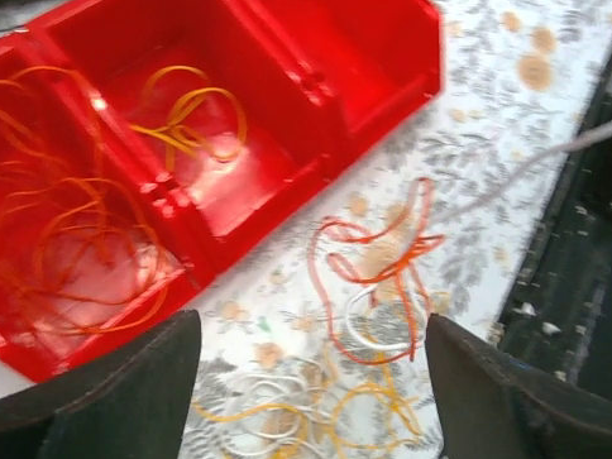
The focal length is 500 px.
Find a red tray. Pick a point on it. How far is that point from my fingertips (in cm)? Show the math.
Where the fingertips would meet: at (312, 326), depth ≈ 14.9 cm
Red tray: at (323, 46), depth ≈ 41.8 cm
Forward = object depth − fingertip depth = 41.8 − 14.9 = 26.9 cm
Right of the fingertips ≈ 0.6 cm
Down from the fingertips ≈ -20.4 cm
Straight-line distance = √(forward² + right² + down²) = √(26.9² + 0.6² + (-20.4)²) = 33.8 cm
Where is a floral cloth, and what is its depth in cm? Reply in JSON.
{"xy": [531, 24], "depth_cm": 49.1}
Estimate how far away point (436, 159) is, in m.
0.431
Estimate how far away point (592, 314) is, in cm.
44.9
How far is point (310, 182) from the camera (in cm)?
35.4
